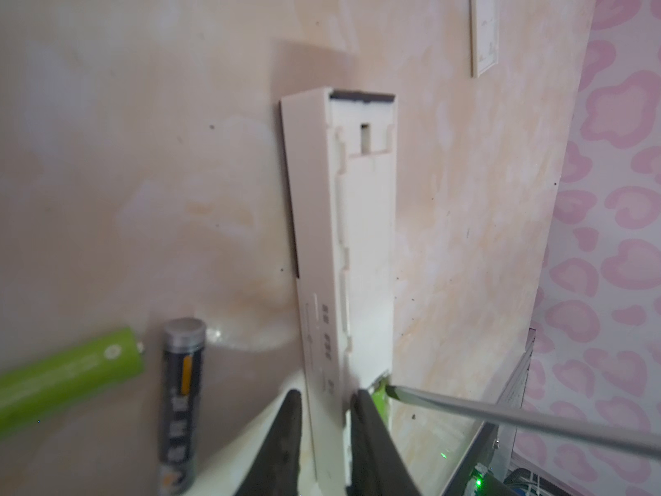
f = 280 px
**Taking 4 cm as the threshold, is the point at <153, 352> beyond it from the camera?**
Yes

**Of the point at <626, 308> and the point at <208, 318>, which lies nearer to the camera?**
point at <208, 318>

**is the point at <237, 193> further away than 3 cm from cam**
Yes

**In three-dimensional space, how far apart are the point at <208, 318> and the point at <237, 193> in cm? Digits only.**
3.4

**Which has the larger distance to the camera, the point at <492, 264> or the point at <381, 213>?**
point at <492, 264>

